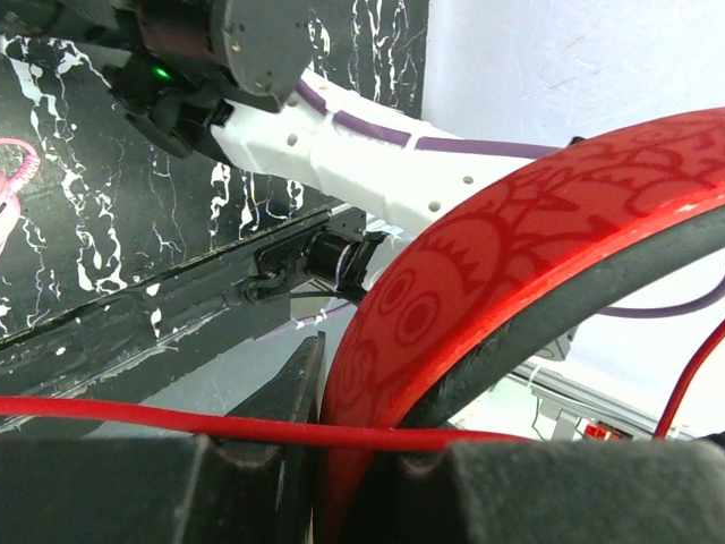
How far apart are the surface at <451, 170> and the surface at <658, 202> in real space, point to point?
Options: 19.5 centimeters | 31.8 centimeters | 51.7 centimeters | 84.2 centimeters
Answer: 19.5 centimeters
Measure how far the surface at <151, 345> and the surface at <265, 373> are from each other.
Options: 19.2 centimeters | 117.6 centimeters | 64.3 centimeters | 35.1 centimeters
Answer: 19.2 centimeters
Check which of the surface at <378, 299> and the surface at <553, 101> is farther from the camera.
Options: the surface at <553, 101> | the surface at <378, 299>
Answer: the surface at <553, 101>
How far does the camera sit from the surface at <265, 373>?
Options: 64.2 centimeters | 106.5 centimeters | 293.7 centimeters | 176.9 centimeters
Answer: 64.2 centimeters
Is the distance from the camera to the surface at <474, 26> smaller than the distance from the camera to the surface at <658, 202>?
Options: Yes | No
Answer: No
